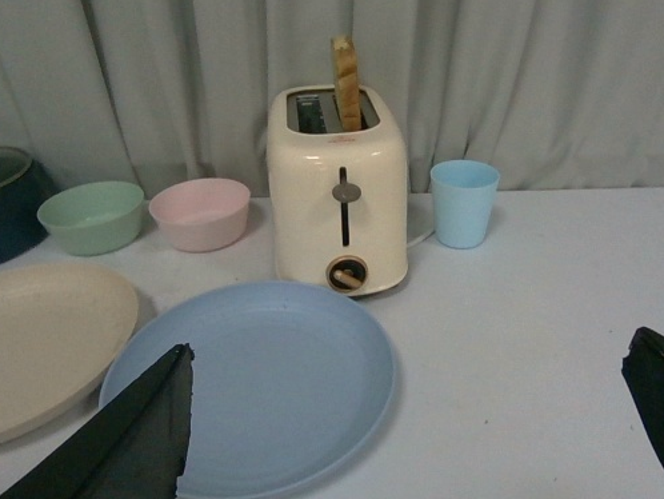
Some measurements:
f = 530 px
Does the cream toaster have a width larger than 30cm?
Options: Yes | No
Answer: No
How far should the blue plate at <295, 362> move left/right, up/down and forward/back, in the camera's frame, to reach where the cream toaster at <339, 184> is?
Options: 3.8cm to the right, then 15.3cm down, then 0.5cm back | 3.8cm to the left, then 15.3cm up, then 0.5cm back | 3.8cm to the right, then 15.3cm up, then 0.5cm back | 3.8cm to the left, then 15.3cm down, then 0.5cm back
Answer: 3.8cm to the right, then 15.3cm up, then 0.5cm back
